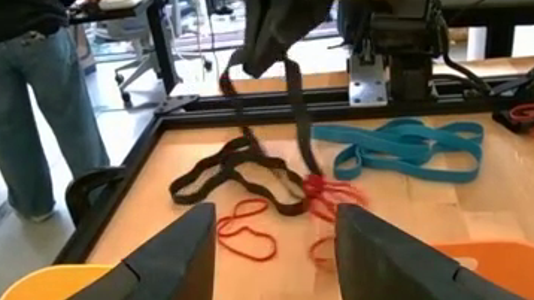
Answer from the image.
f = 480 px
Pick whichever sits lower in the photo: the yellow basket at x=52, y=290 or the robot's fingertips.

The yellow basket at x=52, y=290

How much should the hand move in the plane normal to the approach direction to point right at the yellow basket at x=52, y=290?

0.155 m to the left / 0.187 m down

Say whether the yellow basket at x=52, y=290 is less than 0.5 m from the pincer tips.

Yes

